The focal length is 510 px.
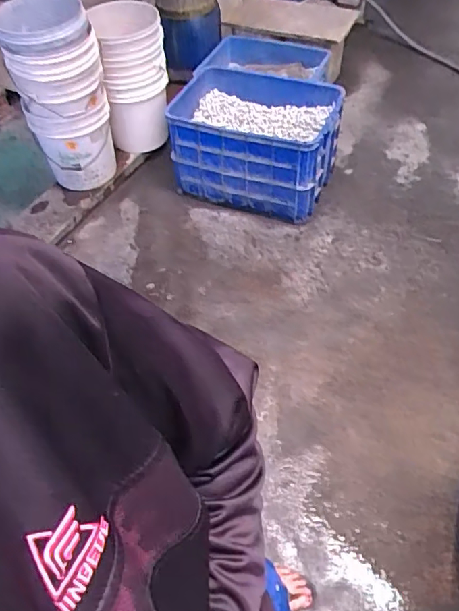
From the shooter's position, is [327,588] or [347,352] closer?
[327,588]

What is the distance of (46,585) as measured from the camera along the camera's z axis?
0.183m

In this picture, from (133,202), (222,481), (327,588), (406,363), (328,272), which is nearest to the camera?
(222,481)

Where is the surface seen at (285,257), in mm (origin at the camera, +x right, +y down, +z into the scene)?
(212, -179, 1910)

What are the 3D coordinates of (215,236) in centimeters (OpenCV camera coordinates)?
(-5.5, -27.3, 199.7)

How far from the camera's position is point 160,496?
0.243m

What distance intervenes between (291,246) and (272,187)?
23.8 centimetres

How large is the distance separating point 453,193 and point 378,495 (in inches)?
53.04

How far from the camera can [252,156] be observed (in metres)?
1.821

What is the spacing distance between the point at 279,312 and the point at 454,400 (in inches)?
24.38

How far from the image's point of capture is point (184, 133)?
1.845m

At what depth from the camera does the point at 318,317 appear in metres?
1.762

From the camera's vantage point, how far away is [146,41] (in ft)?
5.973

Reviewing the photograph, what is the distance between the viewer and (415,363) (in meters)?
1.619

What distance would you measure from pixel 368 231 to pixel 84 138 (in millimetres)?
1121

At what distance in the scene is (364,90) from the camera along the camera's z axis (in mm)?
2632

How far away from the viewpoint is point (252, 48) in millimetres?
2250

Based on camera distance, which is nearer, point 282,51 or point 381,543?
point 381,543

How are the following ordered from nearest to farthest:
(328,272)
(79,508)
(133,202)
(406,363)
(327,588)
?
(79,508)
(327,588)
(406,363)
(328,272)
(133,202)

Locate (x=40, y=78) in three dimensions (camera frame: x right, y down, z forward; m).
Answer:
(-0.577, -0.695, 1.527)

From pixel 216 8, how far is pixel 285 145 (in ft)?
2.744

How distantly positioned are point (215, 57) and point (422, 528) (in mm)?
2097

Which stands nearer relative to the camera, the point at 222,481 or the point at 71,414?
the point at 71,414
